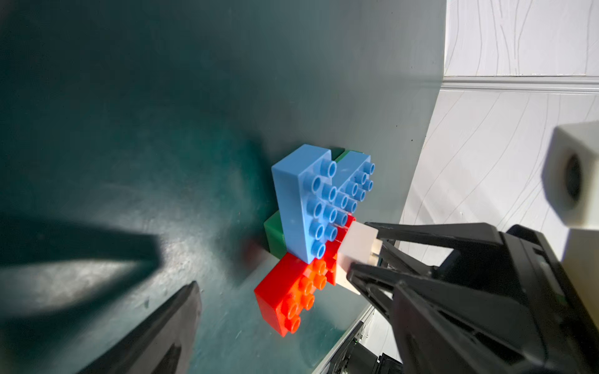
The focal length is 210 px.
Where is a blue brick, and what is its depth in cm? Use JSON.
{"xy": [302, 173], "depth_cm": 10.4}
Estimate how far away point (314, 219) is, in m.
0.124
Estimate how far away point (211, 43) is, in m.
0.089
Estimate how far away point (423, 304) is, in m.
0.077
